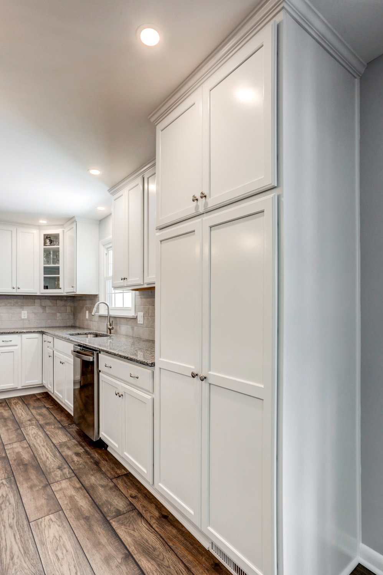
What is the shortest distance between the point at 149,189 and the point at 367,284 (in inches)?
72.9

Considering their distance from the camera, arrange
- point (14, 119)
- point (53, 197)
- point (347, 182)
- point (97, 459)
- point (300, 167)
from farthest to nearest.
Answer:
point (53, 197)
point (97, 459)
point (14, 119)
point (347, 182)
point (300, 167)

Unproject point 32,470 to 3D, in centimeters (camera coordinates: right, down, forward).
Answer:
(-120, 139, 245)

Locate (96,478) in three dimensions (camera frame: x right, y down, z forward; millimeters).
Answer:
(-689, 1386, 2348)

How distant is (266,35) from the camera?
1.30 m

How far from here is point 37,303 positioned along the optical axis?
16.7 feet

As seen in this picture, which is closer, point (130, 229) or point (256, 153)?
point (256, 153)

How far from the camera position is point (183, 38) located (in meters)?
1.49

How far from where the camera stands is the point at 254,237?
1353mm

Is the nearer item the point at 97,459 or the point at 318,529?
the point at 318,529

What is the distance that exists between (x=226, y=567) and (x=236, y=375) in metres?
0.96

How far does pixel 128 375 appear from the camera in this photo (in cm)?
231

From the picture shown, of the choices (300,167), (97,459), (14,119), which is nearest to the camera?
(300,167)

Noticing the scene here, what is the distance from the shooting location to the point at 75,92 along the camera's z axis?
1.86 m

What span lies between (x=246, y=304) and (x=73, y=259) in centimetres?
366

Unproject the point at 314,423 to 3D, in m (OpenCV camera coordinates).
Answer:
(0.53, 0.58, 1.38)

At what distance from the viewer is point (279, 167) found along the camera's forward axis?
126cm

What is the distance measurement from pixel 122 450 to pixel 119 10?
8.58 feet

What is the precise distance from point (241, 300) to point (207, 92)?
1062 mm

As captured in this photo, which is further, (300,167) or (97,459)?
(97,459)

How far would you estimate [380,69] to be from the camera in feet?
5.24

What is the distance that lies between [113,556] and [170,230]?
1735 millimetres

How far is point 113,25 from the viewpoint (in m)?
1.42
